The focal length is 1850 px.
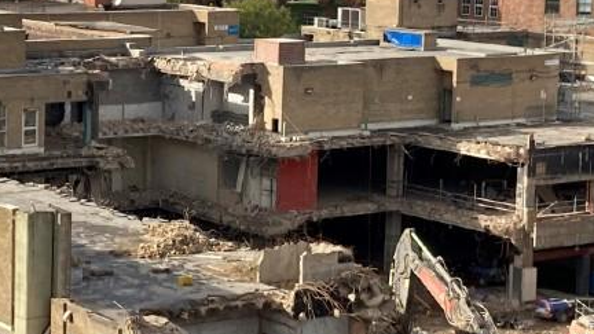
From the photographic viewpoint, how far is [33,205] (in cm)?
4326

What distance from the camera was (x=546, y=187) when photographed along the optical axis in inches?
2593

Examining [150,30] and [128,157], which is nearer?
[128,157]

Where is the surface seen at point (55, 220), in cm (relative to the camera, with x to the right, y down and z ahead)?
(-510, 113, 3900)

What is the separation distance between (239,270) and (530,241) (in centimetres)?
2240

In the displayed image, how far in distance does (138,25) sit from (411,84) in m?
14.7

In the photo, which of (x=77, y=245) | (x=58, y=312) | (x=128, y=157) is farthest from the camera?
(x=128, y=157)

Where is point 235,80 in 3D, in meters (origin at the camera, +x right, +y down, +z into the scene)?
(-2.16, -3.06, 65.72)

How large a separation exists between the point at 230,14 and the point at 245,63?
1294cm

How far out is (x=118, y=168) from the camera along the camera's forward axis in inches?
2491

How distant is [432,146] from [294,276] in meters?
24.8

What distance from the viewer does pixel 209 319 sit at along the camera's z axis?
40.7 meters

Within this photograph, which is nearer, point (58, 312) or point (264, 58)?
point (58, 312)

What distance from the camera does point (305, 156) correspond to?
64841 mm

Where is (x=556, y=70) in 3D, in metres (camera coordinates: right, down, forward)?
(9.90, -3.67, 72.22)

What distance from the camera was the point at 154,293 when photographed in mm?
41325

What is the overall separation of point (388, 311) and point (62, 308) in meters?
8.02

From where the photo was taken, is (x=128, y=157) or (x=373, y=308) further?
(x=128, y=157)

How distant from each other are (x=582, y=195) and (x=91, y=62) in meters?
18.2

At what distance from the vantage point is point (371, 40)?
80332 mm

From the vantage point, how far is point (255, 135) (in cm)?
6512

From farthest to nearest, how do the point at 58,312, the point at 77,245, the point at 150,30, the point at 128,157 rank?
the point at 150,30
the point at 128,157
the point at 77,245
the point at 58,312

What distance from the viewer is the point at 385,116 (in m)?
68.2
